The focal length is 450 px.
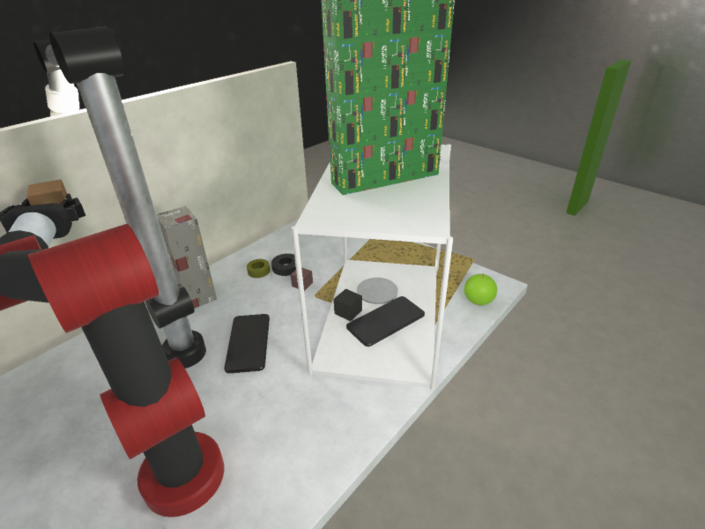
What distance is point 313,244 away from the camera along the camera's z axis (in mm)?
1203

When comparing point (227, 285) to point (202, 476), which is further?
point (227, 285)

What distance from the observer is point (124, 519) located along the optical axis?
0.628 metres

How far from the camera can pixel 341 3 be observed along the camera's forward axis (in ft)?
1.925

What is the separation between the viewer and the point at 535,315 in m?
2.356

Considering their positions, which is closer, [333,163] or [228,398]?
[333,163]

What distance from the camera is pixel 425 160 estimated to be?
77.0cm

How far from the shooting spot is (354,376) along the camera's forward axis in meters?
0.819

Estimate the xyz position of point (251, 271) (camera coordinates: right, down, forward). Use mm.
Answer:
(-240, 18, 1078)

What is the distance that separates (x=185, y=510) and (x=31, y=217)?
0.523 m

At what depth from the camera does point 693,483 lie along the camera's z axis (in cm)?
160.7

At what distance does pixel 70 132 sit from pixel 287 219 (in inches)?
25.76

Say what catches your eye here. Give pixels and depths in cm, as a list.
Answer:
- coaster (377, 290): 101.2 cm
- block (306, 277): 102.9 cm
- phone (248, 344): 89.2 cm

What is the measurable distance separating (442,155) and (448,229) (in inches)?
11.07

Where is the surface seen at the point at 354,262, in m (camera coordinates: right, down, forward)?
(0.005, -0.005, 1.113)

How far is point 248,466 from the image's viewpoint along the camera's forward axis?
0.688 metres

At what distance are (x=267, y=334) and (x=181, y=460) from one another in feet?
1.102

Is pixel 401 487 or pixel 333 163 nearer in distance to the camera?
pixel 333 163
